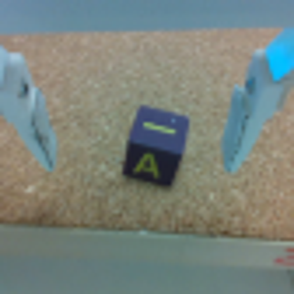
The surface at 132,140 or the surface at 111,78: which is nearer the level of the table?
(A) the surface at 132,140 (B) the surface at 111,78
(B) the surface at 111,78
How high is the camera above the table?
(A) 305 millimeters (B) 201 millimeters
(B) 201 millimeters
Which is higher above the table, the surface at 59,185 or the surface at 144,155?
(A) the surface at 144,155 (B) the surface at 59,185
(A) the surface at 144,155
